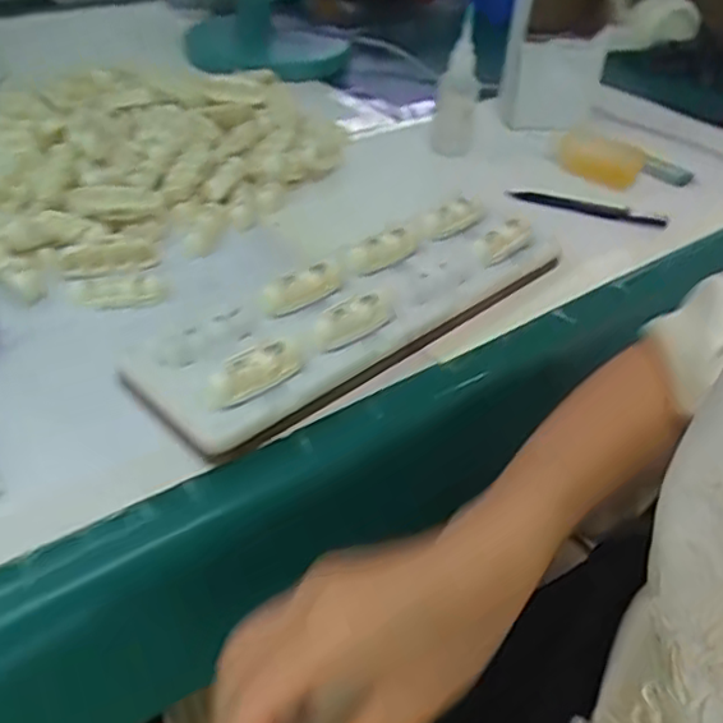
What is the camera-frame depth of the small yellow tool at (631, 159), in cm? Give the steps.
Edges: (559, 139), (689, 183)
Physical size across the view: about 14.5 cm
Size in the image = sqrt((689 - 559)^2 + (183 - 139)^2) = 137 px
Focal length: about 750 px
Distance from the camera = focal length * physical size / size in the image = 750 * 14.5 / 137 = 79.4 cm
